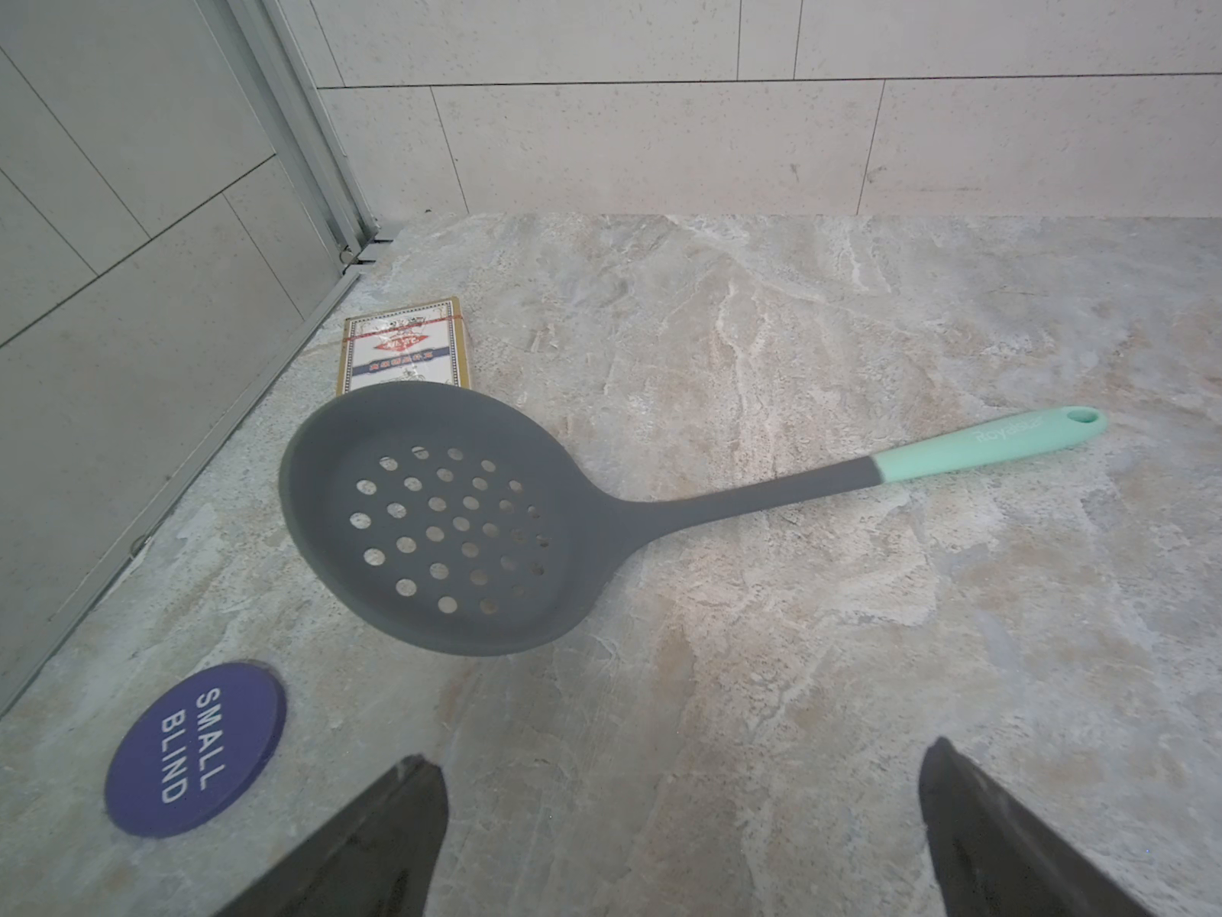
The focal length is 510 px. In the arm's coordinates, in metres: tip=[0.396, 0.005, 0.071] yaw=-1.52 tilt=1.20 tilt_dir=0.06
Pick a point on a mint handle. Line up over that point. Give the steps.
Mint handle: pixel (1040, 431)
Where the gripper would land: (693, 837)
Offset right in the image ≈ 0.148 m
Offset up in the image ≈ 0.134 m
Image right, in the arm's axes = (cos(yaw), sin(yaw)) = (cos(-1.52), sin(-1.52)) = (0.051, -0.999)
Image up, in the arm's axes = (-sin(yaw), cos(yaw)) = (0.999, 0.051)
Move = offset right × image right + offset up × image up = 0.148 × (0.051, -0.999) + 0.134 × (0.999, 0.051) = (0.141, -0.141) m
Goal = tip + move = (0.396, 0.005) + (0.141, -0.141) = (0.537, -0.136) m
Distance to move = √(0.141² + (-0.141)²) = 0.199 m
Lined up already (within 0.02 m)? 0.199 ≥ 0.02, so no
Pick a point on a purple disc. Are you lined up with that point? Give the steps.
Purple disc: pixel (195, 750)
Where the gripper would land: (693, 837)
Offset right in the image ≈ -0.153 m
Offset up in the image ≈ 0.021 m
Image right, in the arm's axes = (cos(yaw), sin(yaw)) = (cos(-1.52), sin(-1.52)) = (0.051, -0.999)
Image up, in the arm's axes = (-sin(yaw), cos(yaw)) = (0.999, 0.051)
Move = offset right × image right + offset up × image up = -0.153 × (0.051, -0.999) + 0.021 × (0.999, 0.051) = (0.013, 0.154) m
Goal = tip + move = (0.396, 0.005) + (0.013, 0.154) = (0.409, 0.159) m
Distance to move = √(0.013² + 0.154²) = 0.155 m
Lined up (within 0.02 m)? 0.155 ≥ 0.02, so no
